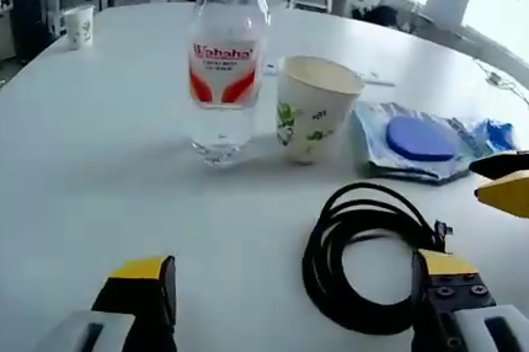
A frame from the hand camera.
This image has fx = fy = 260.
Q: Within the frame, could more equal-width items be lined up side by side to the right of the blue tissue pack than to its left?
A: no
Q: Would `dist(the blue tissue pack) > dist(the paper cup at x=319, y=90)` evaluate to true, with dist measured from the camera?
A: yes
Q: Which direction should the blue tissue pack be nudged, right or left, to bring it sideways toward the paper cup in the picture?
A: left
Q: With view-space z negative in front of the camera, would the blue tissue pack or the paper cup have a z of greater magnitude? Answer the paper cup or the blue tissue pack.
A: the blue tissue pack
